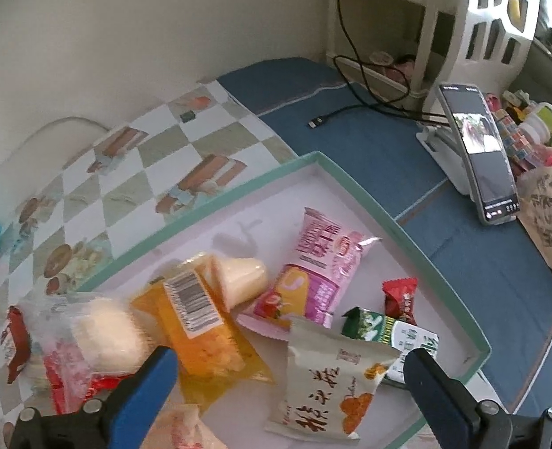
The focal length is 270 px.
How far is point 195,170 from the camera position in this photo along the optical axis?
0.29 meters

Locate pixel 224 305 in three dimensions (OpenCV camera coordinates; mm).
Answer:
(-35, 53, 173)

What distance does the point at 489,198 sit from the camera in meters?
0.22

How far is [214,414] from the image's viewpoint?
0.16m

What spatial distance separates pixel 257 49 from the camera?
43.6 centimetres

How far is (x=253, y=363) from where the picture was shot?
0.15 m

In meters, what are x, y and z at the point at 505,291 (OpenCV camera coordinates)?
(0.224, 0.054, 0.189)

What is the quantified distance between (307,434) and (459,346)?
0.14m

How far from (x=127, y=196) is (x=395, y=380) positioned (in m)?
0.32

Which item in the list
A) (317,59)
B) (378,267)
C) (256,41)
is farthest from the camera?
(317,59)

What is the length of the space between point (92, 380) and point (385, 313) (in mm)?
214

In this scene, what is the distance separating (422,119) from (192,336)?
0.37 meters

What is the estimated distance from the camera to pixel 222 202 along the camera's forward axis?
0.772 ft

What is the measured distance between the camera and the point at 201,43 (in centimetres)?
37.5

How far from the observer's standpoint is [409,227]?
0.769 ft

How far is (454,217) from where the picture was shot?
0.783ft

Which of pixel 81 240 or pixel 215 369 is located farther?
pixel 81 240

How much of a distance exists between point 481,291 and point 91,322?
31.0 centimetres

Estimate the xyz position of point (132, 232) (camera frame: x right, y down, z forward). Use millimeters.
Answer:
(-148, 3, 254)

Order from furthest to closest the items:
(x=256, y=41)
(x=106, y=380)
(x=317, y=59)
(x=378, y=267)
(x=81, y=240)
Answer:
(x=317, y=59)
(x=256, y=41)
(x=81, y=240)
(x=378, y=267)
(x=106, y=380)

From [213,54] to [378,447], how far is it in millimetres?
561

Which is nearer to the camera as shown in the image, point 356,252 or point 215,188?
point 356,252

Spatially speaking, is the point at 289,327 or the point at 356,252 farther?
the point at 356,252
